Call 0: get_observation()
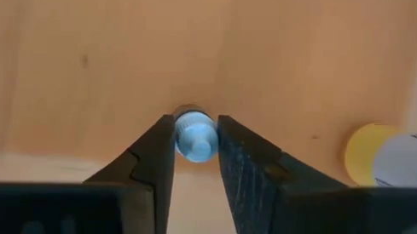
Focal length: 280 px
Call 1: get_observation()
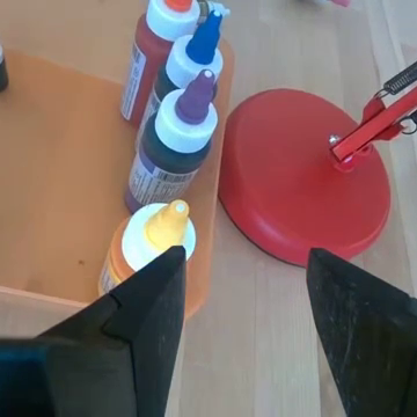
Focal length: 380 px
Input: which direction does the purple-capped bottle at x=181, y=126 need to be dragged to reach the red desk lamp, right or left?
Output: right
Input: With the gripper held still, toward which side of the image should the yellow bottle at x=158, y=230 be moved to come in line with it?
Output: right
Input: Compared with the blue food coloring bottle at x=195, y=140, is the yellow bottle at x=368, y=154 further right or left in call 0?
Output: right
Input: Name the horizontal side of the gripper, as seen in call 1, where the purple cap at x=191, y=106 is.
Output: left
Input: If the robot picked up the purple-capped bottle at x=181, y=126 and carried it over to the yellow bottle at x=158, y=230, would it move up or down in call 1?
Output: down
